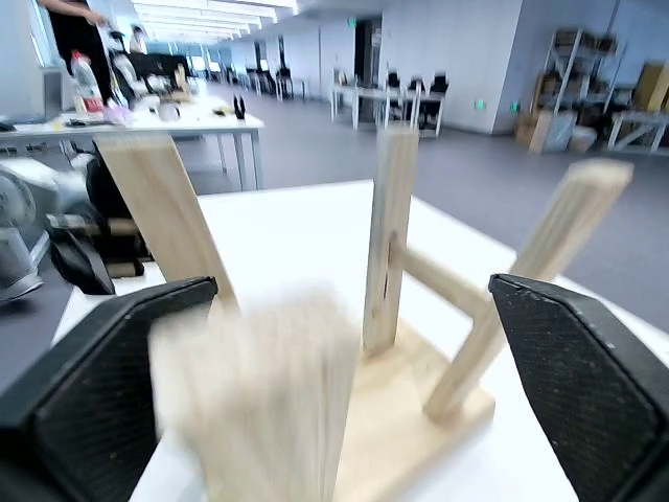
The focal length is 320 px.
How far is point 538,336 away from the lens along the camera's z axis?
2.96 inches

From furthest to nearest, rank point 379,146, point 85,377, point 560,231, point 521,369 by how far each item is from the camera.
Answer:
point 379,146, point 560,231, point 521,369, point 85,377

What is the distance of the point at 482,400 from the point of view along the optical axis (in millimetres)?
295

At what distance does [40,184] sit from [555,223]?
413 millimetres

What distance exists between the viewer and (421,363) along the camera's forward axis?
0.33m

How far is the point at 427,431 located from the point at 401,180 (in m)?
0.21

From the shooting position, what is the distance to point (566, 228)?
0.473ft

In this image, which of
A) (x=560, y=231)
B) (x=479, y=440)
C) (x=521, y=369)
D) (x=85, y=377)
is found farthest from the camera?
(x=479, y=440)

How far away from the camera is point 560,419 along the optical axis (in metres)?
0.07

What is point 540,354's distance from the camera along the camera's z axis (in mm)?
75

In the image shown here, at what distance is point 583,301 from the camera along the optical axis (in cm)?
6.8

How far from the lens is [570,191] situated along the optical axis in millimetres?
139

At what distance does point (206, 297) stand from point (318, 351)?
0.04 meters

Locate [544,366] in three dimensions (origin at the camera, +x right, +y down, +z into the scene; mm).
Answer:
(45, 23, 73)

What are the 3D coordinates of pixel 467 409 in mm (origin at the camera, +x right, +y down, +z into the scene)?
(107, 128, 285)

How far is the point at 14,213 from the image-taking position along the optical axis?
28.7cm

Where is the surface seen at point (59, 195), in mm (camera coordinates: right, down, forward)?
(-267, -65, 292)

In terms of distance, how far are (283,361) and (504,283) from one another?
6.7 centimetres

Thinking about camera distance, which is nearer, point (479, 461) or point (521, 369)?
point (521, 369)

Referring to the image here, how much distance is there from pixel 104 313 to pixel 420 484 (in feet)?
0.89

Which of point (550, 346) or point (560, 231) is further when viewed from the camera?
point (560, 231)

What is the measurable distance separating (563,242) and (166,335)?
16.2 centimetres
